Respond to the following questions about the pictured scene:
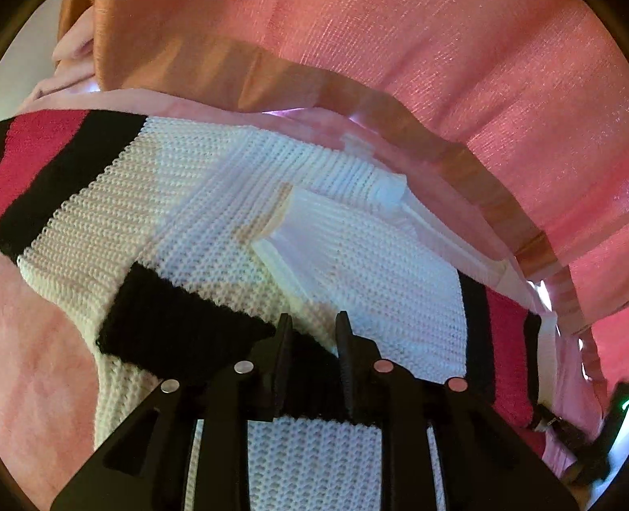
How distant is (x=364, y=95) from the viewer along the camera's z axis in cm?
19.2

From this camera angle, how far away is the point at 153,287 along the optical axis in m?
0.098

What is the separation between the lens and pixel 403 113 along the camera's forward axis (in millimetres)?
199

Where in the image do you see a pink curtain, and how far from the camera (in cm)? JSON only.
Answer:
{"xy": [495, 95], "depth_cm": 14.6}

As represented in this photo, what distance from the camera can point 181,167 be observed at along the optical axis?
133mm

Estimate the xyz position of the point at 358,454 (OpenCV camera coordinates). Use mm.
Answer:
(22, 101, 94)

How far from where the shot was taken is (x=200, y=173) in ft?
0.445

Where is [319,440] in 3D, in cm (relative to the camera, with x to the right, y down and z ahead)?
(0.2, 8.8, 9.3)

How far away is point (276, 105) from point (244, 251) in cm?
17.2

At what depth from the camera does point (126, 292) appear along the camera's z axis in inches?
3.49

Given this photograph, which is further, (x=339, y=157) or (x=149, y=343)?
(x=339, y=157)

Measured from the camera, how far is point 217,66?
16.8 centimetres

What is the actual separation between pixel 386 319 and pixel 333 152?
0.138 m

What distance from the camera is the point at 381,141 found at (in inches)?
9.73

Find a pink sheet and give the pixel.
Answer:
(36, 349)

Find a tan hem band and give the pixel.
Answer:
(467, 172)

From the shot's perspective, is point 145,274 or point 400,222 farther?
point 400,222

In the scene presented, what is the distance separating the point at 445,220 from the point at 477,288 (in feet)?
0.312

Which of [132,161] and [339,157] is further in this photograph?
[339,157]

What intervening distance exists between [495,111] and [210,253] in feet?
0.888
